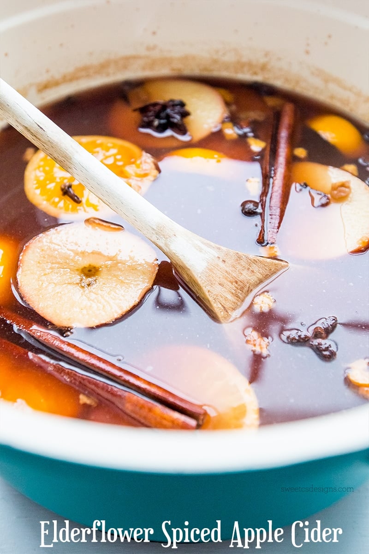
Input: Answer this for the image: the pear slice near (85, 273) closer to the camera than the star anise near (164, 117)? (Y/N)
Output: Y
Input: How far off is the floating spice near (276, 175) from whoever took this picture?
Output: 38.4 cm
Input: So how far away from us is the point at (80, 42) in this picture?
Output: 43.1 cm
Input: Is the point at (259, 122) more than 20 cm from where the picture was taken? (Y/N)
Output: Y
